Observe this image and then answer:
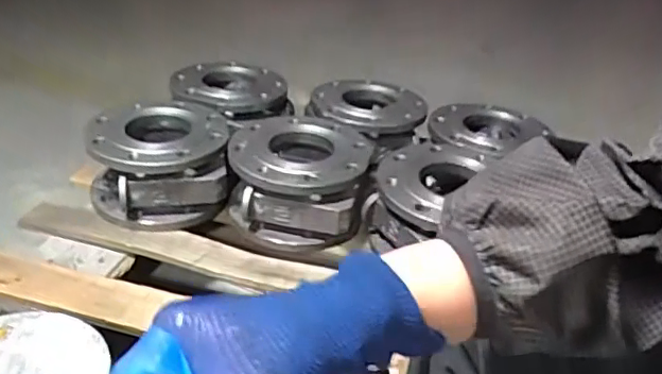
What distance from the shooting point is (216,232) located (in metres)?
1.054

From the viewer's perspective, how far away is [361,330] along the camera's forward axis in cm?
26.7

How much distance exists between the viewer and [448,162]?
0.938 m

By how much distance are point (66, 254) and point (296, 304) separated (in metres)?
0.673

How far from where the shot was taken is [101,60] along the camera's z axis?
5.249 feet

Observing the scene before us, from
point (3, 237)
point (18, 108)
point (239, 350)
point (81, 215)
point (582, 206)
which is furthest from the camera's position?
point (18, 108)

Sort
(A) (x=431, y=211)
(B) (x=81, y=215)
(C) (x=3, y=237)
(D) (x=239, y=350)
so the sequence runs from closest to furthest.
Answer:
(D) (x=239, y=350)
(A) (x=431, y=211)
(B) (x=81, y=215)
(C) (x=3, y=237)

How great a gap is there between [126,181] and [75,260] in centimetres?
13.5

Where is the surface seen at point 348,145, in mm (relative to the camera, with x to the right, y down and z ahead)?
(28, -67, 961)

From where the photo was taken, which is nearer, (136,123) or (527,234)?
(527,234)

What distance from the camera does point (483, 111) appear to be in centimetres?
111.8

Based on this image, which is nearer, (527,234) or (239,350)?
(239,350)

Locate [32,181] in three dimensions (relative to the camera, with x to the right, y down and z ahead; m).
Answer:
(-0.587, -0.011, 1.189)

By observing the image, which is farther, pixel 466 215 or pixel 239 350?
pixel 466 215

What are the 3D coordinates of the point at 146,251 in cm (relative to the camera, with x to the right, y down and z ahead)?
(-25.9, 9.0, 85.1)

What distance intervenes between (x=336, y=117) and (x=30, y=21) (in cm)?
92.9

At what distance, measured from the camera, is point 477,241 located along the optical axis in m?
0.295

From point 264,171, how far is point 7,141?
67.5cm

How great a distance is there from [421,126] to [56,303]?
2.146 feet

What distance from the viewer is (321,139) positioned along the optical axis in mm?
958

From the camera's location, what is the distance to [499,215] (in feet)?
0.975

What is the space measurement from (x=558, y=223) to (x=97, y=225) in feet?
2.455

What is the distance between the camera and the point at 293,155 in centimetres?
104.4
